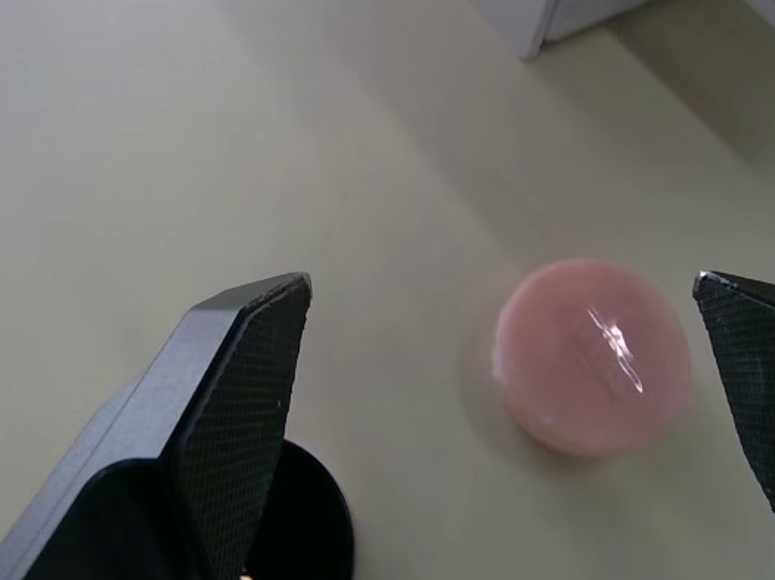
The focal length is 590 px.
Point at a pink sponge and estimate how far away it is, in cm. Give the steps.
Location: (591, 351)
Edge pixels: (591, 260), (591, 456)
Span in the image = 456 - 260 = 196 px
Physical span ≈ 5.5 cm
Distance = focal length × physical span / span in the image = 590 × 5.5 / 196 = 16.6 cm
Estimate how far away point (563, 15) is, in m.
0.209
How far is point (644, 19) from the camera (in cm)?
23.2
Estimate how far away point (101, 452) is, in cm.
5.7
